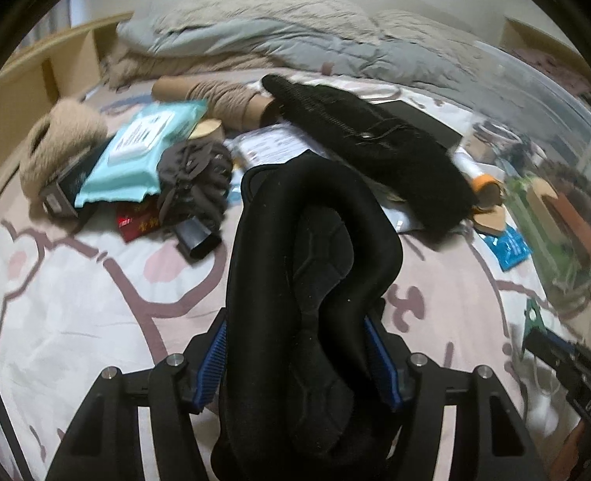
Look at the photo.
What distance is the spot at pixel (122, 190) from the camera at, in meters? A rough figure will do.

Looks like 0.16 meters.

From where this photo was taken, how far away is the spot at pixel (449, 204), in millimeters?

Depth: 167 millimeters.

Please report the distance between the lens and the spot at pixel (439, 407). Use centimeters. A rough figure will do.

Depth: 5 centimeters.

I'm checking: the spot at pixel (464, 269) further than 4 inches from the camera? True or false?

true

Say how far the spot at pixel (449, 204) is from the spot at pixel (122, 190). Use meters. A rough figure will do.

~0.27 meters

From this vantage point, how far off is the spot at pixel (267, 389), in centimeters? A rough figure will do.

That's 8 centimeters.

